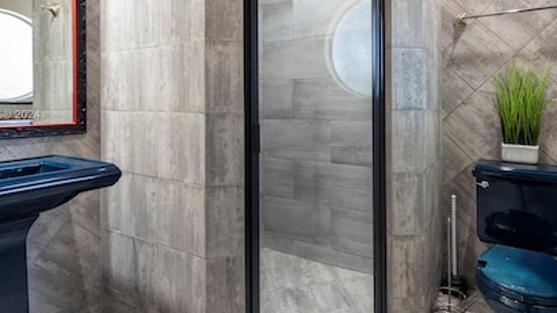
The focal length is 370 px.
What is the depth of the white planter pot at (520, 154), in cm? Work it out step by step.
Opposite edges: (500, 152), (539, 155)
Real span ≈ 22.3 cm
Apparent span = √((539 - 500)² + (155 - 152)²) = 39 px
Depth = focal length · real span / apparent span = 370 · 22.3 / 39 = 211.6 cm
